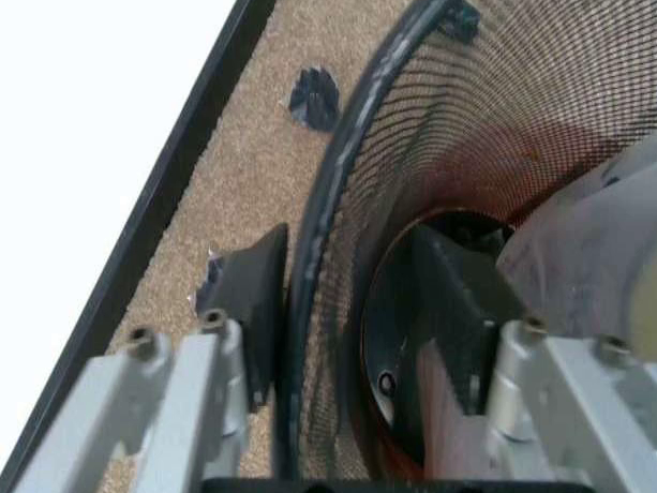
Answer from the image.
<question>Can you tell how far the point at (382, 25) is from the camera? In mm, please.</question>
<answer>379mm</answer>
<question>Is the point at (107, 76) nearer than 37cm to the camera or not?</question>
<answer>Yes</answer>
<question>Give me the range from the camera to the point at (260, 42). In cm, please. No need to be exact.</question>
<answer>38cm</answer>
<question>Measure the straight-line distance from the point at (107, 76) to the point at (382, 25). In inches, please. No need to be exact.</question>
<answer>11in</answer>
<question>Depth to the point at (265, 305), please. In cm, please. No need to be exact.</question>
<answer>10cm</answer>
